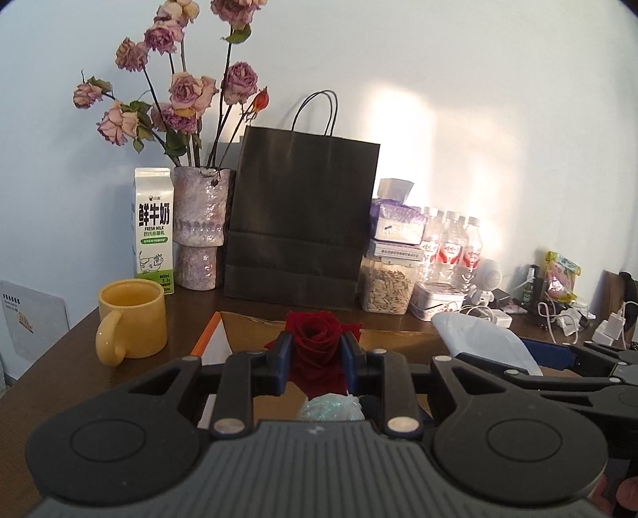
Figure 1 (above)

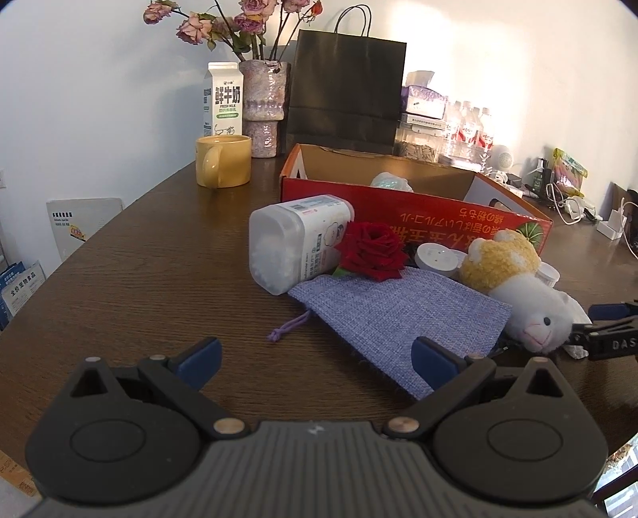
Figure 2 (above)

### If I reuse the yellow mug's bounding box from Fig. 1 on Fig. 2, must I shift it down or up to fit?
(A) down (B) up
(B)

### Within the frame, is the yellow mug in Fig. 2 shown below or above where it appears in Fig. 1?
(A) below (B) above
(B)

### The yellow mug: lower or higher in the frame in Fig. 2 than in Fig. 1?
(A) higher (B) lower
(A)

